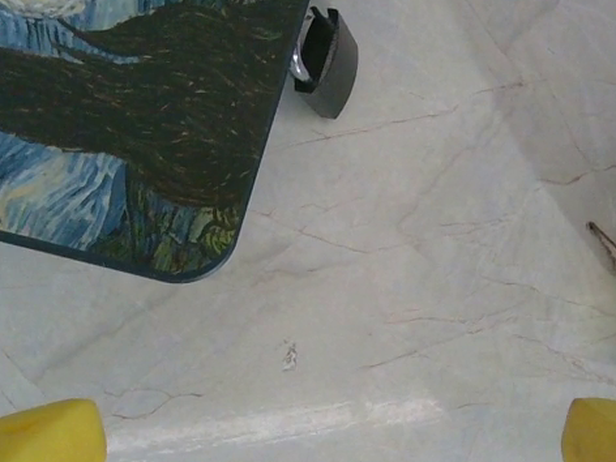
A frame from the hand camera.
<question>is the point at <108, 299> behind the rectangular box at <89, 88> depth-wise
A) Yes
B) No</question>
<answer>A) Yes</answer>
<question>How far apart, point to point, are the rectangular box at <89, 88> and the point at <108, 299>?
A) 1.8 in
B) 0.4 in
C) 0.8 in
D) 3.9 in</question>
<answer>D) 3.9 in</answer>
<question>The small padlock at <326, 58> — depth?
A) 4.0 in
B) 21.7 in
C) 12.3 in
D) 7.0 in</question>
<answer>D) 7.0 in</answer>
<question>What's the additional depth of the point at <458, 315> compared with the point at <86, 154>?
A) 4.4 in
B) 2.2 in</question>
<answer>A) 4.4 in</answer>
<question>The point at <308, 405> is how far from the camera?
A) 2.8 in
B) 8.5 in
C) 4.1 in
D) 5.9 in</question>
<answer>B) 8.5 in</answer>
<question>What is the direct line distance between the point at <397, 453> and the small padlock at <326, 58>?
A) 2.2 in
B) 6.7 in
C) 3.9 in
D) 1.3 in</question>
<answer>B) 6.7 in</answer>
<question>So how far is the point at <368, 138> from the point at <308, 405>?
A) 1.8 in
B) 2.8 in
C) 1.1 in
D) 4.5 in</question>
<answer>D) 4.5 in</answer>
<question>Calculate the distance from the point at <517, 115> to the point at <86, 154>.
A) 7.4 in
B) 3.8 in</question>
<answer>A) 7.4 in</answer>
